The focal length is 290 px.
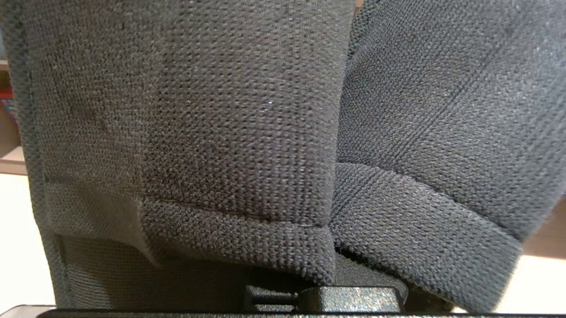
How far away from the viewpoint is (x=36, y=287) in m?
0.733

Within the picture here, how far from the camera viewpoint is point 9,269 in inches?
30.15

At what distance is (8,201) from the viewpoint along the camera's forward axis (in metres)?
0.940

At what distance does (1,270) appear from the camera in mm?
765

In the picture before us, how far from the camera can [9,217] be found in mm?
892

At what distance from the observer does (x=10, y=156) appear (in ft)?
3.258

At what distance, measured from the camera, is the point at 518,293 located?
29.04 inches
